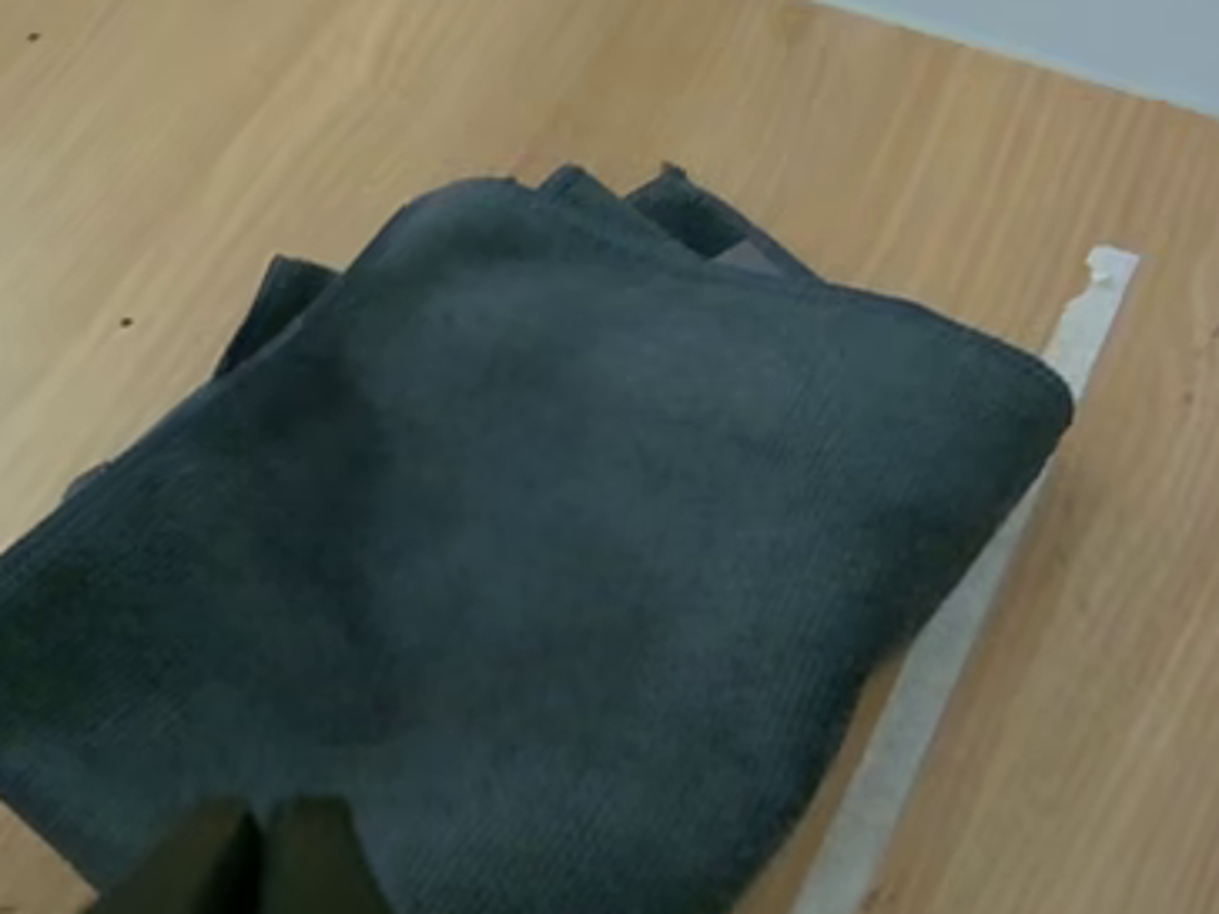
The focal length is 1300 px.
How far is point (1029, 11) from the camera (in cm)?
36.5
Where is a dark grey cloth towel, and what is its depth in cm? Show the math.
Location: (544, 523)
Opposite edges: (217, 378), (810, 792)
Size in pixels = sqrt((810 - 217)^2 + (792 - 378)^2) = 723 px
Physical size: about 15.8 cm
Distance = focal length * physical size / size in pixels = 1300 * 15.8 / 723 = 28.4 cm
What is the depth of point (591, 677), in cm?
27.9
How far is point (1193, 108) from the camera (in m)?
0.362
